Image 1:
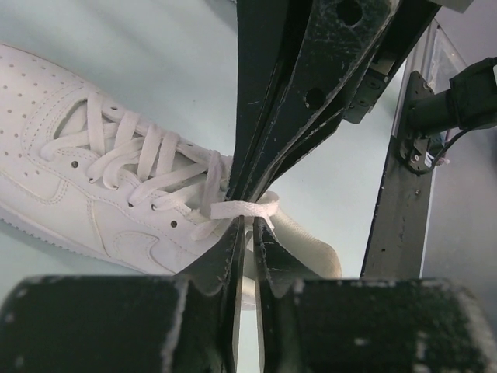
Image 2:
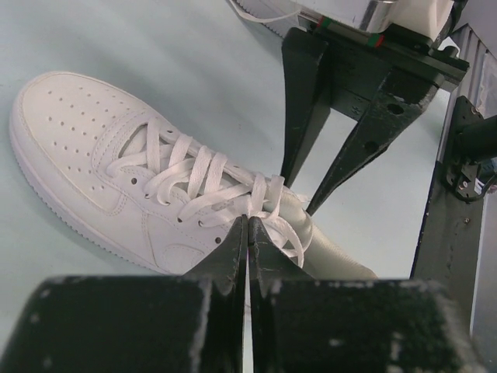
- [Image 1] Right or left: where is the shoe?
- Left.
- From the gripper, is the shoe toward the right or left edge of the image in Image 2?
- Left.
